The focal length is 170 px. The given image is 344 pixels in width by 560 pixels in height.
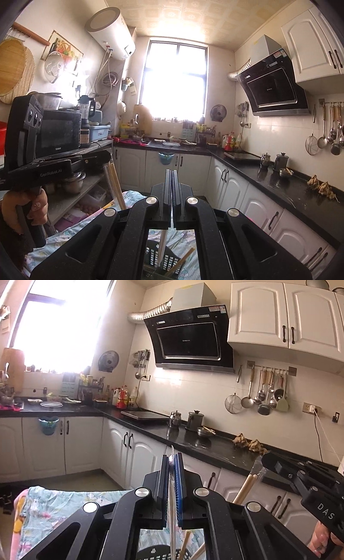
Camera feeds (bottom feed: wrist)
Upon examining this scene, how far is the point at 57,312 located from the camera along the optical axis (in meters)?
1.315

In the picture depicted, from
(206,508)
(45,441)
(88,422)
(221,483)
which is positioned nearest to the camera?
(206,508)

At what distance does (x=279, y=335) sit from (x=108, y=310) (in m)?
2.077

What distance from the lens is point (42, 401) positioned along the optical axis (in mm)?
1254

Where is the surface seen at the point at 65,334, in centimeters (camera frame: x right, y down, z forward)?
(-128.0, -104.1, 149.2)

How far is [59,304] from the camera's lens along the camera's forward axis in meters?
1.290

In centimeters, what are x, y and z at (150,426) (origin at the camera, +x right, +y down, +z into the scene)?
(-17.3, 4.8, 131.9)

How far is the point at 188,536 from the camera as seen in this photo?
0.313 meters

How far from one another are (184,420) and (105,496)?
3.811 ft

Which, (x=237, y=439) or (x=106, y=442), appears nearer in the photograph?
(x=237, y=439)

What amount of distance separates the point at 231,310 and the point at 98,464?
1.915m

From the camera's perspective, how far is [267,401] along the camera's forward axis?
45.67 inches

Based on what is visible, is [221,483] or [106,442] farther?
[106,442]

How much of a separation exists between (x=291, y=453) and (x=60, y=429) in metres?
1.936

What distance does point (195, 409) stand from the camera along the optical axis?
1.577 metres

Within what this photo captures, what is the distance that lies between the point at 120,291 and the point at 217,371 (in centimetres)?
189.3

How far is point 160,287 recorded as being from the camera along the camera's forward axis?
74.30 inches

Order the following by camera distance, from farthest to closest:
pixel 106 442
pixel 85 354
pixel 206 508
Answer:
1. pixel 85 354
2. pixel 106 442
3. pixel 206 508

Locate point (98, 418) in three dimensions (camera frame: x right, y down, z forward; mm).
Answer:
(-724, -16, 1513)

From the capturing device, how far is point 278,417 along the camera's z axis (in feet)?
3.648

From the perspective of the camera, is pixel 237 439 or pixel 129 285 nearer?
pixel 237 439

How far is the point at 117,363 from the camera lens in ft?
6.786
